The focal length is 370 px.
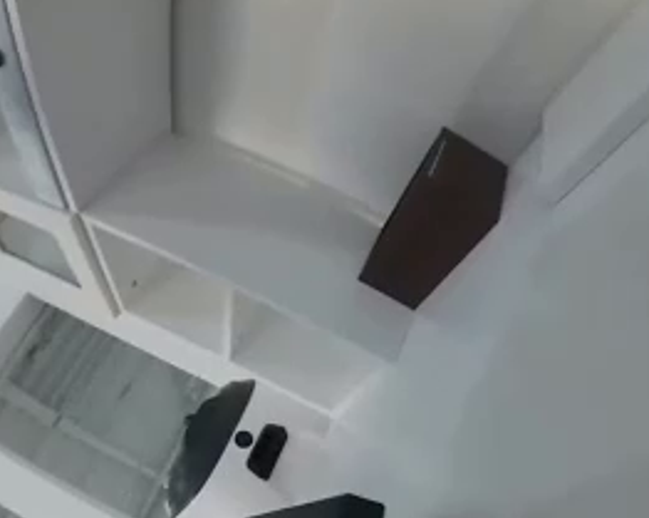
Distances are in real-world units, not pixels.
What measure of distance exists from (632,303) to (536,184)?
0.765ft

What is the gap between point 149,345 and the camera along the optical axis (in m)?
1.593

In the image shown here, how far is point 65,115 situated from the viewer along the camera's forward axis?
0.423 m

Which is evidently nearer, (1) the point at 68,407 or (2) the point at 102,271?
(2) the point at 102,271

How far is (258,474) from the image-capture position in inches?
34.24

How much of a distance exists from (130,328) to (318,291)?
129.8 cm

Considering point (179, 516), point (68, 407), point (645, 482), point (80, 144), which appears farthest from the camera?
point (68, 407)

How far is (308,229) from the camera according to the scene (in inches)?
23.62

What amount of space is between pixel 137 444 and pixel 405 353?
4197 millimetres

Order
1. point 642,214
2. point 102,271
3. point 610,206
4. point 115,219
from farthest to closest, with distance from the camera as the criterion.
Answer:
point 102,271
point 115,219
point 610,206
point 642,214

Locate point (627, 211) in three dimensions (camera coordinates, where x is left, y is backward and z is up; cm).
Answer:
(-17.3, -19.6, 4.1)

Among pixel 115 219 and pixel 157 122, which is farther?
pixel 157 122

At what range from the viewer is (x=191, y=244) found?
528 millimetres

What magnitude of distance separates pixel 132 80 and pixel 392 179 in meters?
0.395

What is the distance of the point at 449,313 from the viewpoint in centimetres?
40.2

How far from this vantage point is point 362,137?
571mm

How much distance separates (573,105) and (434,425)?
32.1cm

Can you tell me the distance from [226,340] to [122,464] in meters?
3.921

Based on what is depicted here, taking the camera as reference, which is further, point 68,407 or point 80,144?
point 68,407

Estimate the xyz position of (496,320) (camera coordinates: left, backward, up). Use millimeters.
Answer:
(-136, -282, -42)

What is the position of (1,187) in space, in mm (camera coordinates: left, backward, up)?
(496, -517, 155)

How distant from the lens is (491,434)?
19.6 cm

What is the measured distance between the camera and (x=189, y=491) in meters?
0.828
